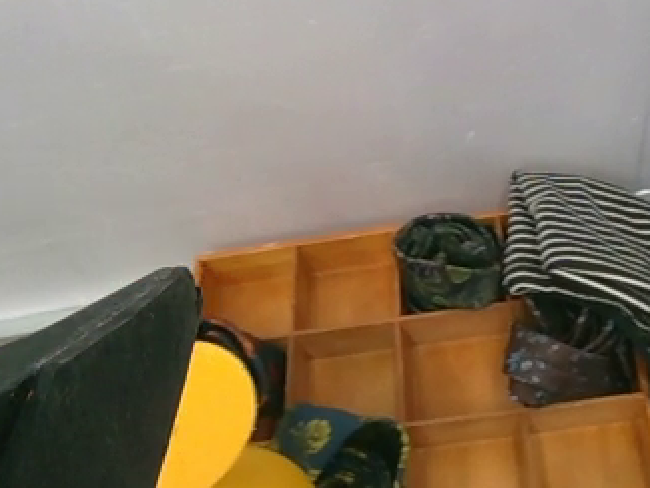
To line up with the tray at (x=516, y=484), the gripper must shift right.
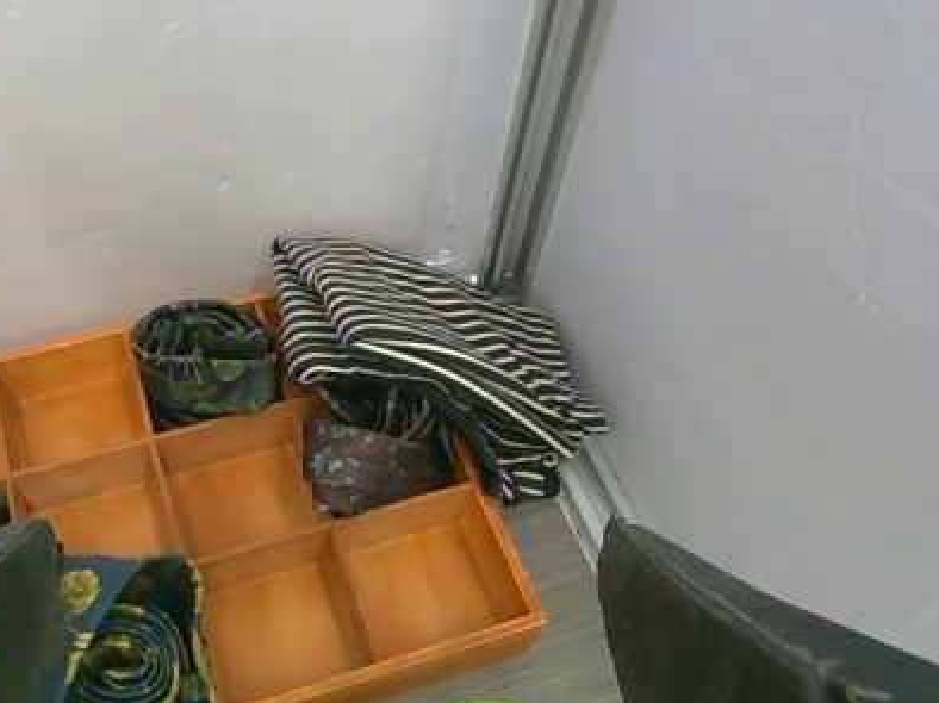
To line up with the striped cloth at (x=375, y=318), the gripper must shift right.
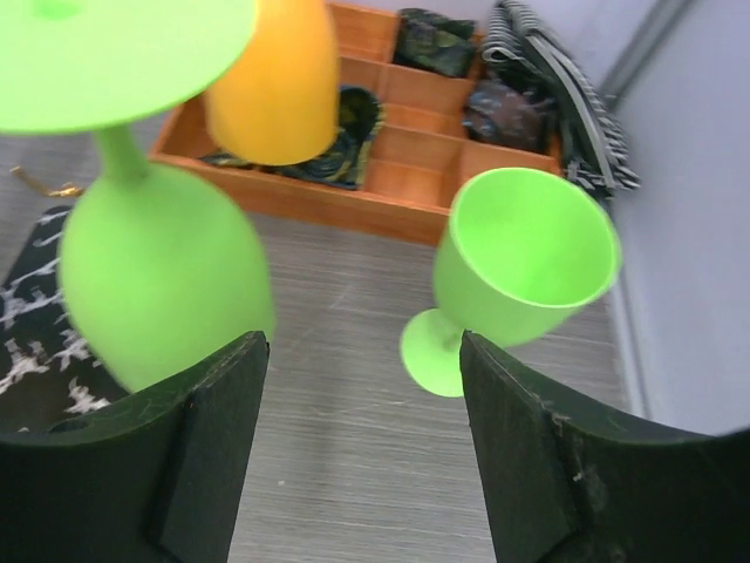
To line up with the tray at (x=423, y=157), the gripper must shift right.
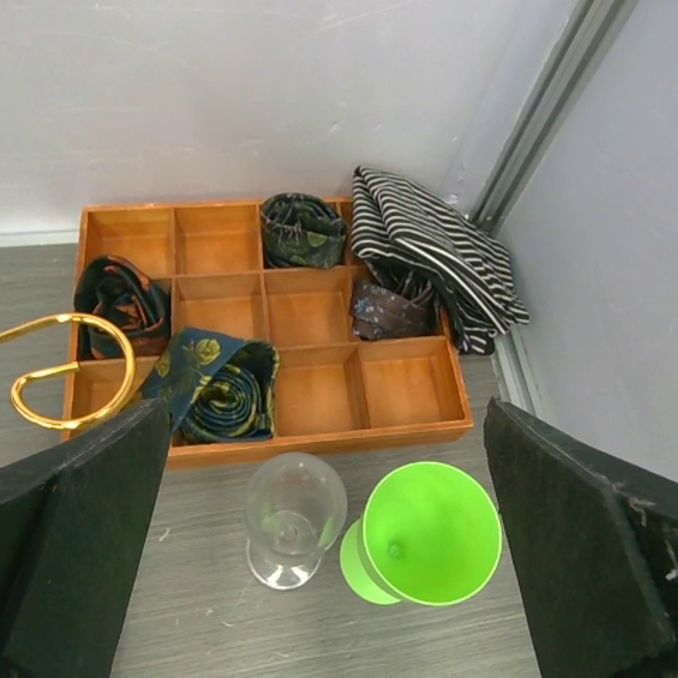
To line up with the striped cloth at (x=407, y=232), the gripper must shift right.
